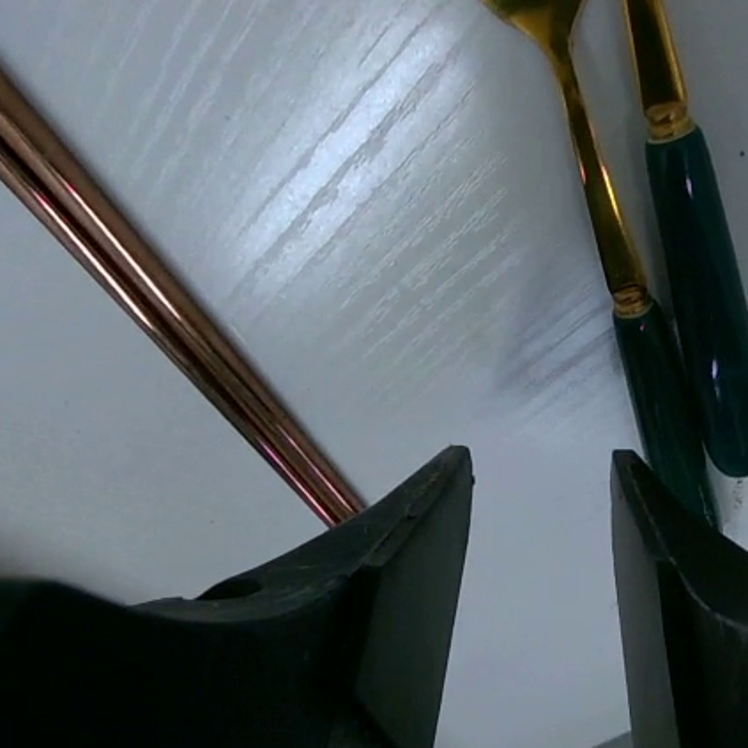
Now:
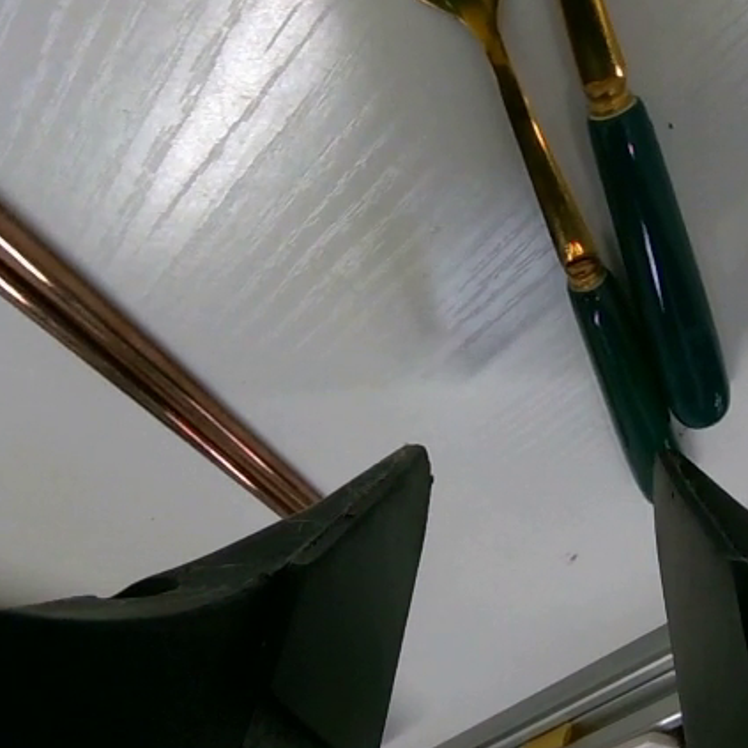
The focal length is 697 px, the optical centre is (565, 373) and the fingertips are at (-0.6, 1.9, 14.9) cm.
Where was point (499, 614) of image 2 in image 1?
[542, 662]
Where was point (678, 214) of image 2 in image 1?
[729, 247]
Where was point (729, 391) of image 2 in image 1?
out of view
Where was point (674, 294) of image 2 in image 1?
[718, 329]
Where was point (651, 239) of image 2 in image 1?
[699, 271]
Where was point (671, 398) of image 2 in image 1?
[708, 441]
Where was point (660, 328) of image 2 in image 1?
[702, 364]
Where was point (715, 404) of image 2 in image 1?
out of view
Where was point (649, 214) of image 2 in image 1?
[699, 244]
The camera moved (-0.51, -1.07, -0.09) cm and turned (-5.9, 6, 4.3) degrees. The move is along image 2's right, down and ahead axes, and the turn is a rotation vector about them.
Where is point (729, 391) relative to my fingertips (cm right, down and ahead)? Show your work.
Match in image 1: out of view, so can't triangulate
Estimated depth ~ 16.5 cm
Right of the camera = (x - centre x) * depth / focal length = (729 - 565) * 16.5 / 697 = 3.9 cm
Down from the camera = (y - centre y) * depth / focal length = (391 - 373) * 16.5 / 697 = 0.4 cm
Offset = (right, down, depth) - fingertips = (3.9, 0.4, 16.5) - (-0.6, 1.9, 14.9) = (4.5, -1.5, 1.6) cm
Between the fingers? no
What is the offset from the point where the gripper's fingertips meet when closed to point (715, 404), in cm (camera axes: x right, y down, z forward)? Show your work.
Match in image 1: out of view, so can't triangulate
Estimated depth ~ 16.2 cm
Right of the camera = (x - centre x) * depth / focal length = (715 - 565) * 16.2 / 697 = 3.5 cm
Down from the camera = (y - centre y) * depth / focal length = (404 - 373) * 16.2 / 697 = 0.7 cm
Offset = (right, down, depth) - fingertips = (3.5, 0.7, 16.2) - (-0.6, 1.9, 14.9) = (4.1, -1.2, 1.3) cm
Between the fingers? no
